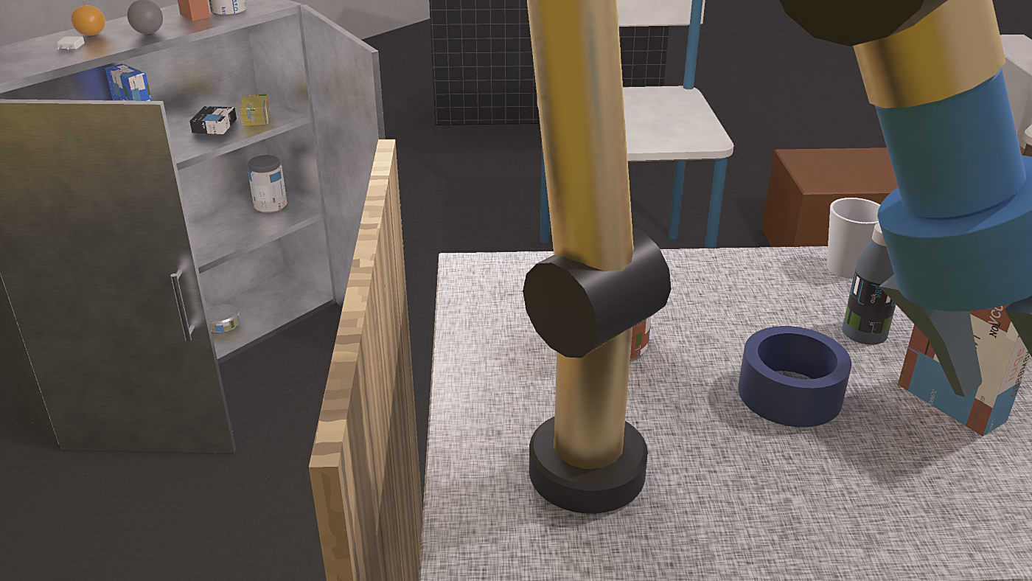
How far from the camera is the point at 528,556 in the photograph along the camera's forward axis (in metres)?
0.774

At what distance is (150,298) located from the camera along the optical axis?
1.792m

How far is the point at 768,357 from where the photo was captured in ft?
3.183

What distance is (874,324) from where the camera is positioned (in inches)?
39.75

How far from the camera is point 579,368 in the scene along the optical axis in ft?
2.483

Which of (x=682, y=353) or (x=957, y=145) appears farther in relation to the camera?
(x=682, y=353)

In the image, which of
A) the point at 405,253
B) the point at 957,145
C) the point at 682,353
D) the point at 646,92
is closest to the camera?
the point at 957,145

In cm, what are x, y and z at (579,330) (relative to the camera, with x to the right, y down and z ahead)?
(4.8, 3.0, 71.5)

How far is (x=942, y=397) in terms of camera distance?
923 millimetres

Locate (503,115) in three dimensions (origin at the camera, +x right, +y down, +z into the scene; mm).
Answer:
(-45, -646, 3489)

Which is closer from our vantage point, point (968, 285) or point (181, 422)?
point (968, 285)

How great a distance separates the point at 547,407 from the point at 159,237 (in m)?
1.058

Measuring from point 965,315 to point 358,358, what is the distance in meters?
0.446

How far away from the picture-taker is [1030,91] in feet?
9.947

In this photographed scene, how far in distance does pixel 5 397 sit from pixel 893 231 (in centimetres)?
217.9

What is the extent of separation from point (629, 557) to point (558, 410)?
13.3 centimetres

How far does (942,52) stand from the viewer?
41.6 cm

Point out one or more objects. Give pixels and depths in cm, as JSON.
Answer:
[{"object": "cup", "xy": [849, 233], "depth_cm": 110.2}, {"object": "bottle", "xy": [868, 297], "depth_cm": 99.6}]
